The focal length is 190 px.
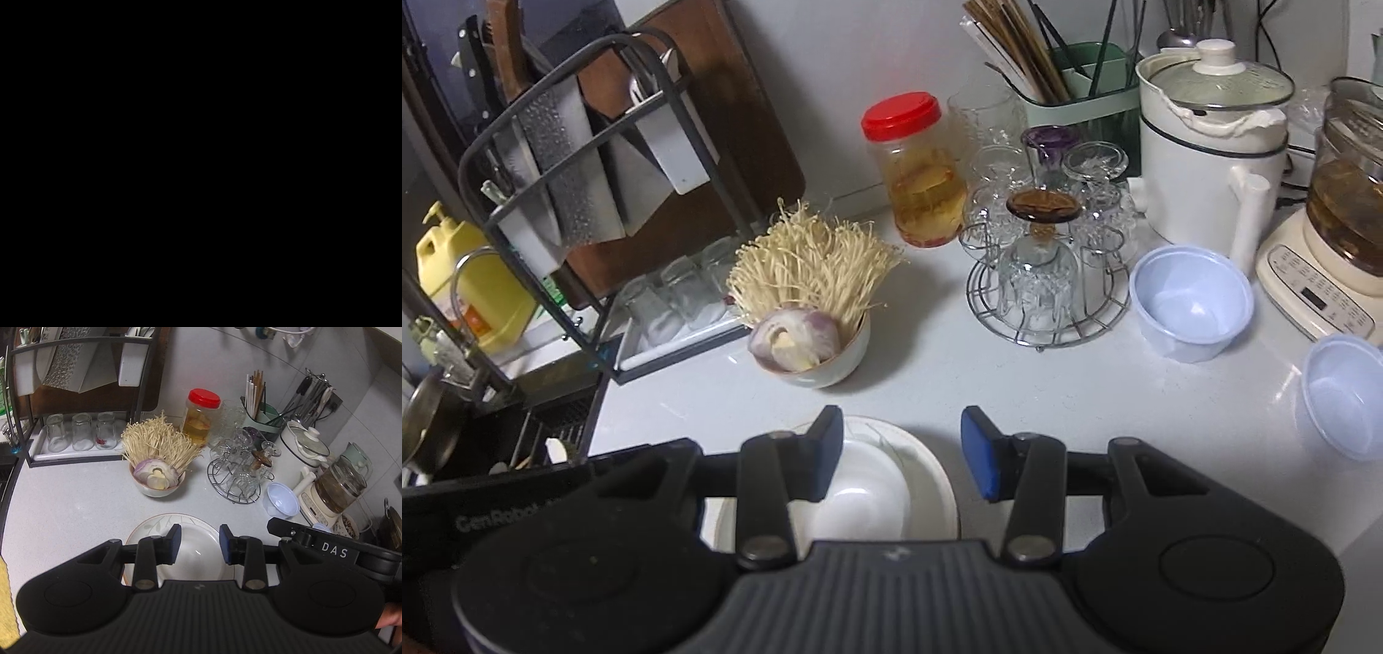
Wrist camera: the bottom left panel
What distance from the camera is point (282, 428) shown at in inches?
23.89

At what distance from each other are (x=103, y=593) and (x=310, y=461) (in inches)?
23.26

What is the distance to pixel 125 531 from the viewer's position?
0.335 meters

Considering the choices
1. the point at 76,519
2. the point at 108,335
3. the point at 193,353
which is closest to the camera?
the point at 108,335

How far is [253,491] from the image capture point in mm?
521

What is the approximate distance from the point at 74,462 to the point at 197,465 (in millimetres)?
338

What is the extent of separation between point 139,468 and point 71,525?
17.9 centimetres

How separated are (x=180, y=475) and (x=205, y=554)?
168 mm

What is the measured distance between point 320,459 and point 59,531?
0.680 m

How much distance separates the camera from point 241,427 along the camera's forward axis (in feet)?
1.665

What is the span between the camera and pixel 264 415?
1.903 ft

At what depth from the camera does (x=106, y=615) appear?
4.1 centimetres

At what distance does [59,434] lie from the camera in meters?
0.376

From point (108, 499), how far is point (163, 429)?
0.622 ft

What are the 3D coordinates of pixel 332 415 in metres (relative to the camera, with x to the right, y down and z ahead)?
(0.717, -0.380, 0.793)

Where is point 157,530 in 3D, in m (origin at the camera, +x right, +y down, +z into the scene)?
(-0.079, 0.081, 0.326)

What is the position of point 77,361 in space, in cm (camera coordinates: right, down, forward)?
(-22.5, -22.4, 22.9)

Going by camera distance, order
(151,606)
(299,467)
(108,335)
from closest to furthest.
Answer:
(151,606) → (108,335) → (299,467)

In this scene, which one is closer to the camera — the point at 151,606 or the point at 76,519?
the point at 151,606

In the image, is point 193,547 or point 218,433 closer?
point 193,547

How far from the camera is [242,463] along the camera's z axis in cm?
44.3

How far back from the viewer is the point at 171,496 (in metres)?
0.432

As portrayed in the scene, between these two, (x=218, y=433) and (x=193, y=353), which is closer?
(x=193, y=353)
